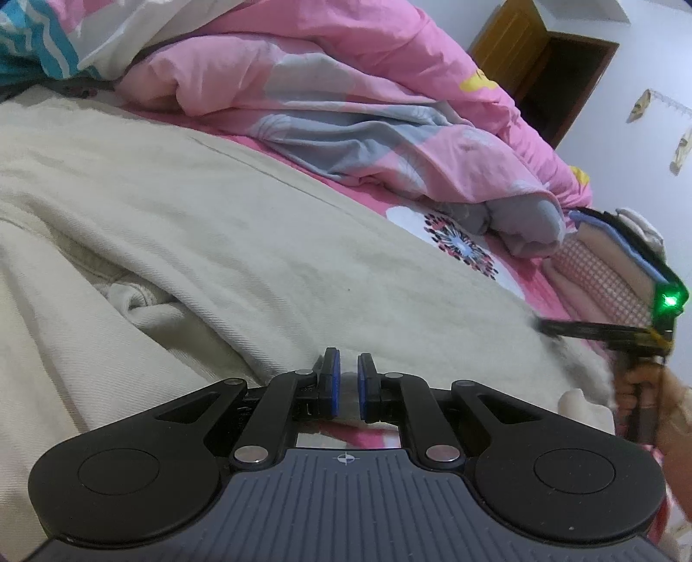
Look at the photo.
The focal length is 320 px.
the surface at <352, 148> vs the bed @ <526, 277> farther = bed @ <526, 277>
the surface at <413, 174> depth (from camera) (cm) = 39.5
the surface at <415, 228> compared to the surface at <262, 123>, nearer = surface at <262, 123>
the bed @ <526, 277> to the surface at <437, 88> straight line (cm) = 35.4
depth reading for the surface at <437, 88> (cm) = 38.7
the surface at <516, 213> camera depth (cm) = 46.5
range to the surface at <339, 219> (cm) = 27.9
